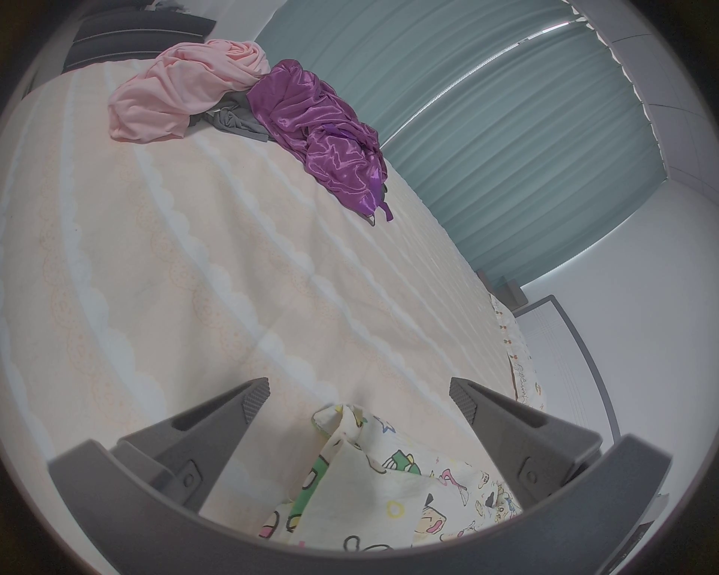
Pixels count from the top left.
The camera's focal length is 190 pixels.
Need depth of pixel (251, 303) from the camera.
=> ~5.0 in
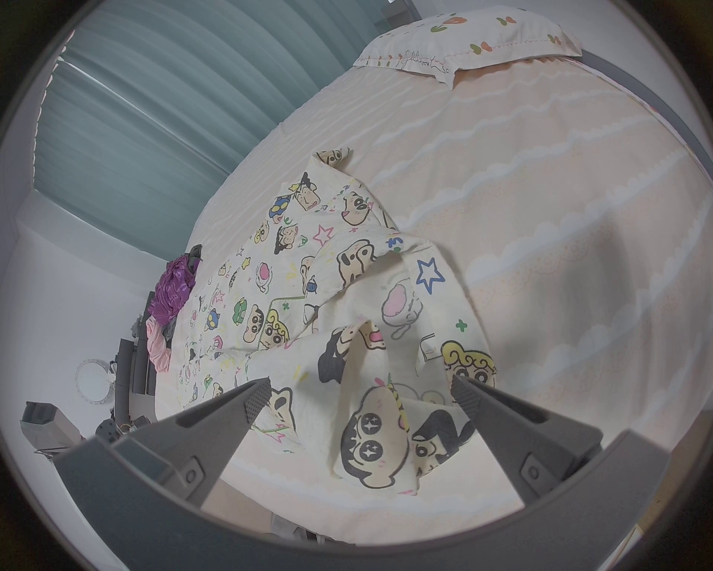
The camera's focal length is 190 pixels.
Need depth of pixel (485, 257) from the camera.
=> ~4.8 in
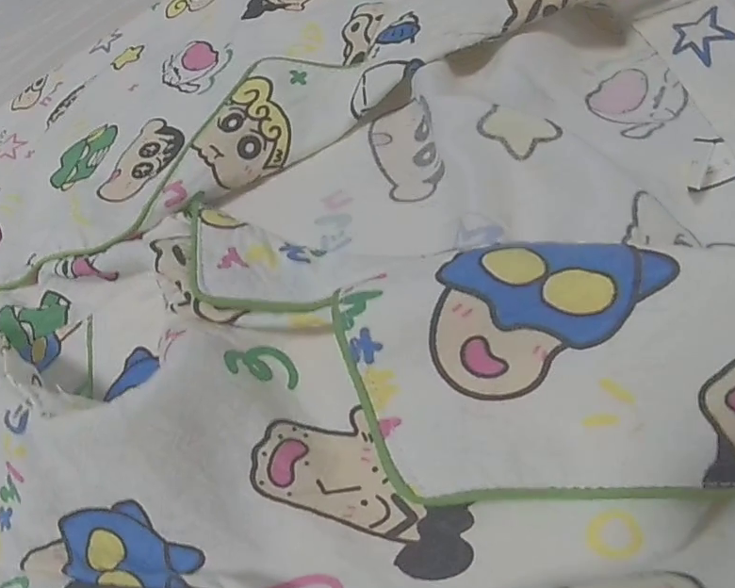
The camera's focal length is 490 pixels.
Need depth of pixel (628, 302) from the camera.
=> ~4.2 in
